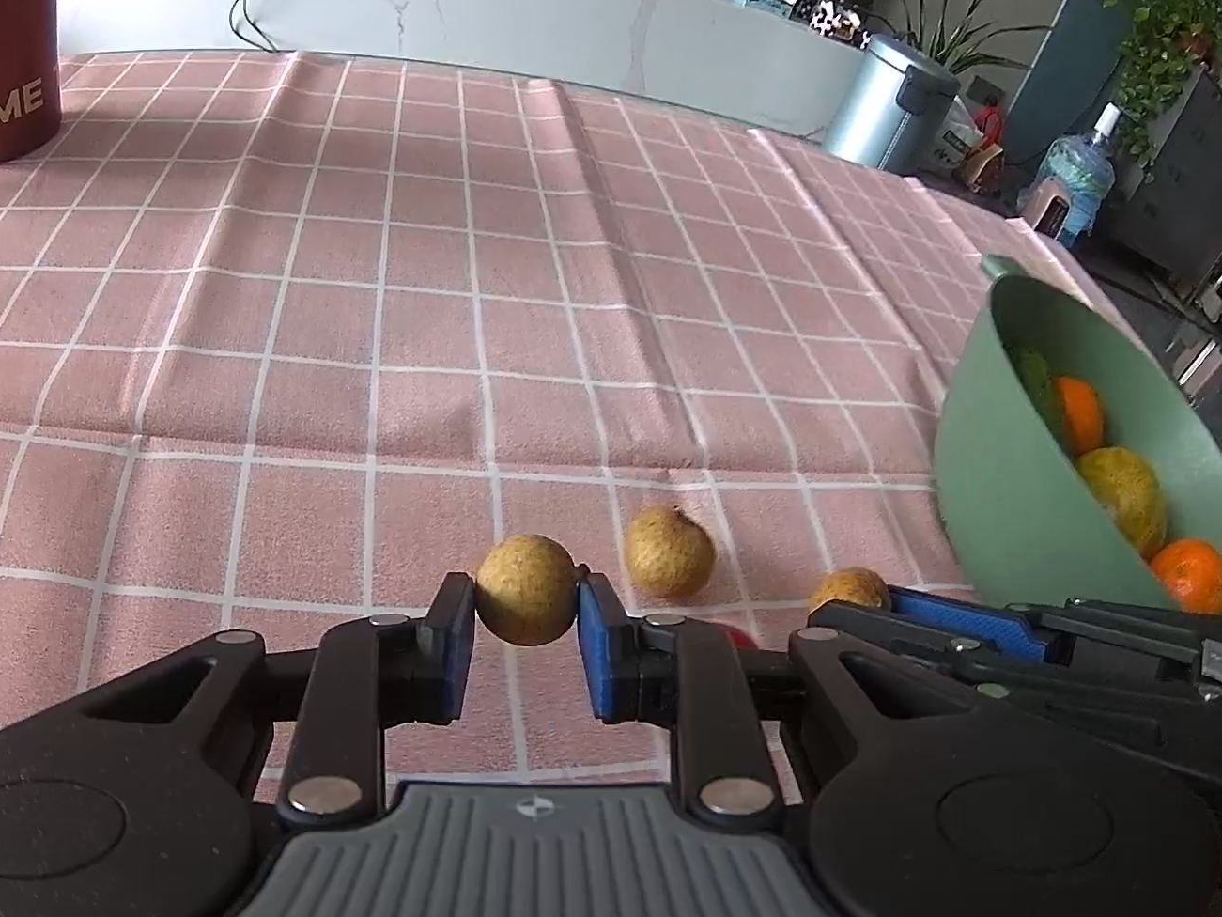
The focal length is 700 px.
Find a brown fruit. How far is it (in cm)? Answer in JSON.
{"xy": [527, 579], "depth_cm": 13.8}
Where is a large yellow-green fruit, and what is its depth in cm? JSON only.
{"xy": [1117, 473], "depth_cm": 22.5}
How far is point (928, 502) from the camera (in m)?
0.257
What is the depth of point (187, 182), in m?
0.290
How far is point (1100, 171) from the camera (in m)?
1.665
